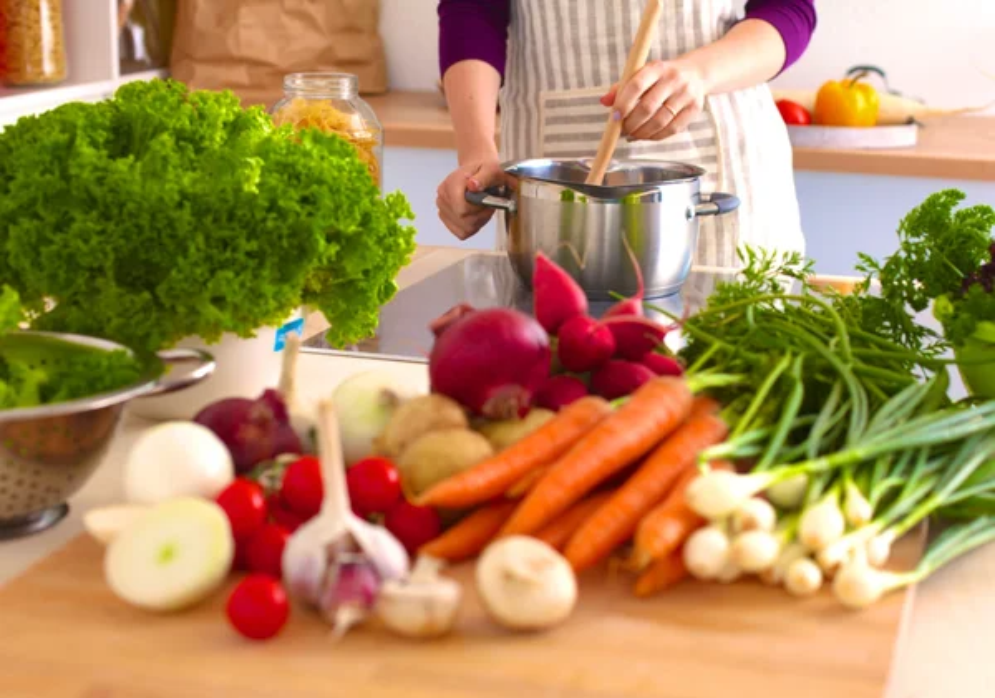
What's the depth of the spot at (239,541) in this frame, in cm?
The camera is 132.7 centimeters from the spot at (239,541).
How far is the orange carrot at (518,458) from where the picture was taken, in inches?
Maybe 54.4 inches.
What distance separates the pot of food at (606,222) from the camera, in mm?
I'd say 1892 millimeters.
